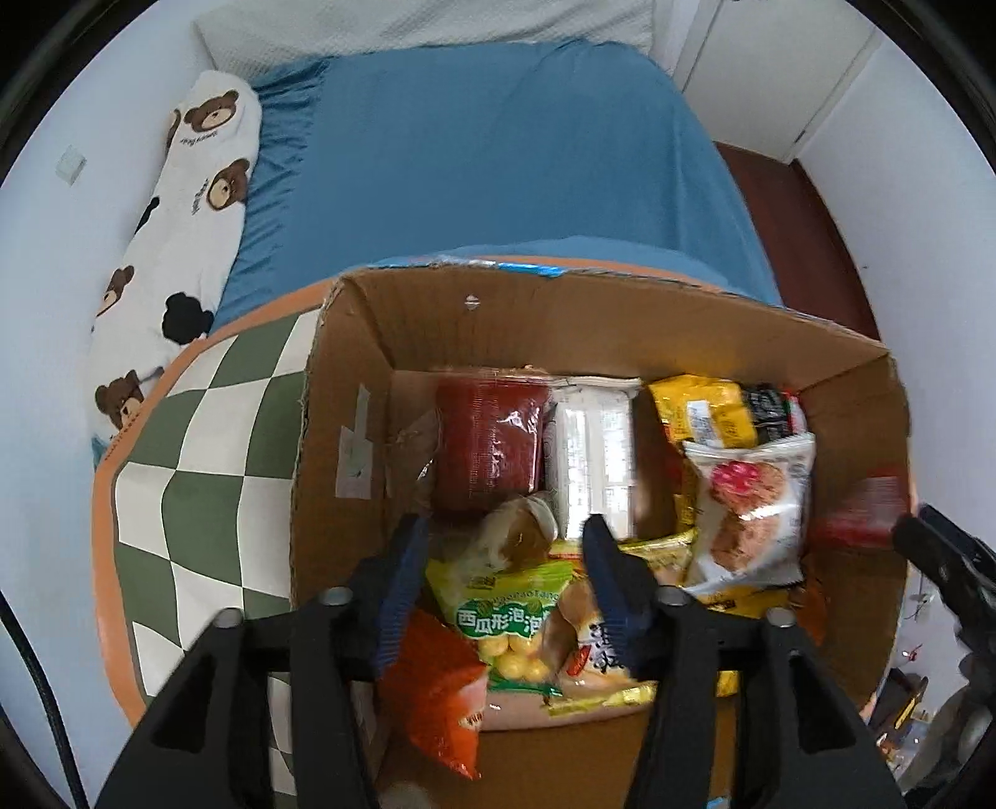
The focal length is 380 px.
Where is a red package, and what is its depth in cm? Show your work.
Location: (492, 442)
Endpoints: (489, 509), (492, 373)
Apparent span = √((492 − 489)² + (509 − 373)²) = 136 px
Physical span ≈ 7.2 cm
Depth = focal length × physical span ÷ apparent span = 380 × 7.2 ÷ 136 = 20.1 cm
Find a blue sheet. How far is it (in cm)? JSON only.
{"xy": [498, 156], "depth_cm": 64.1}
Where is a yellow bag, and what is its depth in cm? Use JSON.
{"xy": [704, 411], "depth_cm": 20.4}
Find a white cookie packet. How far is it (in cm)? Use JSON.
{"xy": [747, 511], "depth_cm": 14.8}
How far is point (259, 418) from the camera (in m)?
0.214
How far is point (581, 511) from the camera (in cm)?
18.4
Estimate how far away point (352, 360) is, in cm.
14.8
